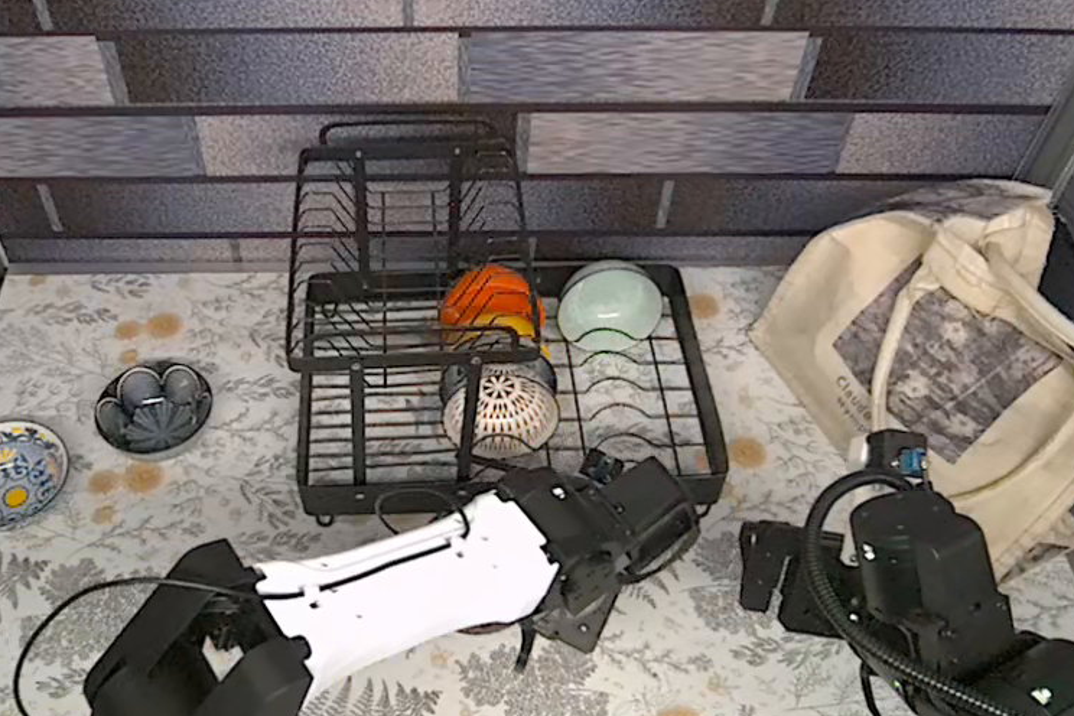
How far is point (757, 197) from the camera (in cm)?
120.9
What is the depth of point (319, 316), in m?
1.172
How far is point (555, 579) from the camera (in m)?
0.611
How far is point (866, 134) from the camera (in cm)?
114.3
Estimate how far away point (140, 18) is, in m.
1.029
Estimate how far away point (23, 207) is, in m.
1.208
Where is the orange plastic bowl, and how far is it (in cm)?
(472, 293), 114.2 cm
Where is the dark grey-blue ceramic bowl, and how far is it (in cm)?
(159, 406), 108.5 cm
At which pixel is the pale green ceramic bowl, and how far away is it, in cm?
(614, 303), 115.4 cm
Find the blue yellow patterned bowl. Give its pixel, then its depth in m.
(12, 471), 1.046 m
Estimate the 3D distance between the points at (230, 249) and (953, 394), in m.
0.804
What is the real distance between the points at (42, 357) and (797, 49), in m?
0.865
